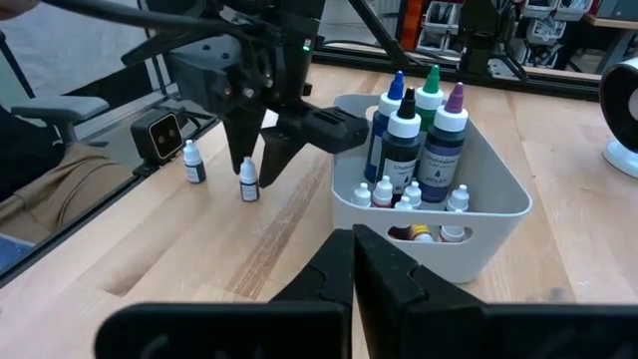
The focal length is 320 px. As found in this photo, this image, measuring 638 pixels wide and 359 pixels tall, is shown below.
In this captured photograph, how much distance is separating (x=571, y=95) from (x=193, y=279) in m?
0.687

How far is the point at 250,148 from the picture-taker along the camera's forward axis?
317mm

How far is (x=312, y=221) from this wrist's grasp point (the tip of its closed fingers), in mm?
204

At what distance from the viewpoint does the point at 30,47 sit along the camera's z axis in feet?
5.409

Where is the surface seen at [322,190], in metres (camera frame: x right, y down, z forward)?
(0.002, 0.011, 0.350)

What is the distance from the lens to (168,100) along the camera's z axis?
249.5 centimetres

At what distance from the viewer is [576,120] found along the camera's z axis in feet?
1.683

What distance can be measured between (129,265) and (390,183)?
231 mm

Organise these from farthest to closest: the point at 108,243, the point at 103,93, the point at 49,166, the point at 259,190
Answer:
the point at 103,93 > the point at 49,166 > the point at 259,190 > the point at 108,243

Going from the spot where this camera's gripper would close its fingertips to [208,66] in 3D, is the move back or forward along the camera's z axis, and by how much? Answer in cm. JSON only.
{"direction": "forward", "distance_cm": 9.8}

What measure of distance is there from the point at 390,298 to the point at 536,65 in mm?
2238

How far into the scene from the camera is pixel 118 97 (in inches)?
85.72

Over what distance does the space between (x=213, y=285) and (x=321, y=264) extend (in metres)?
0.202

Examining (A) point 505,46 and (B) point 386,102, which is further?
(A) point 505,46

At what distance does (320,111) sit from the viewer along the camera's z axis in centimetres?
24.4

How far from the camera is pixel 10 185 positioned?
0.566 metres

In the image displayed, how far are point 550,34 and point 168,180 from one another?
2108 millimetres

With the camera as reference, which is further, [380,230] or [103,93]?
[103,93]

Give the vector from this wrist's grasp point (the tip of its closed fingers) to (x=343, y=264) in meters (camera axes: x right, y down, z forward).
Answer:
(-0.005, 0.001, -0.034)

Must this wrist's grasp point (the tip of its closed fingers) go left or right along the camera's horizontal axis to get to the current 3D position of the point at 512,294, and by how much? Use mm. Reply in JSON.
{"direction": "right", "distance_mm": 139}

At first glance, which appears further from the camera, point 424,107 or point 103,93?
point 103,93

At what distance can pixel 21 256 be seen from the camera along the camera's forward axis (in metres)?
0.265

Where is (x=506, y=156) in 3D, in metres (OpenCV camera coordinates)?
(0.241, -0.032, 0.418)

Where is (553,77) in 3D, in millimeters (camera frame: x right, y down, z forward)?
(456, -203, 630)

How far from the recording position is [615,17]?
1620mm

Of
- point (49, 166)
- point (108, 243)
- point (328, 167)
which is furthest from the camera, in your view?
point (49, 166)

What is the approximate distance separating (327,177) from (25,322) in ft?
0.908
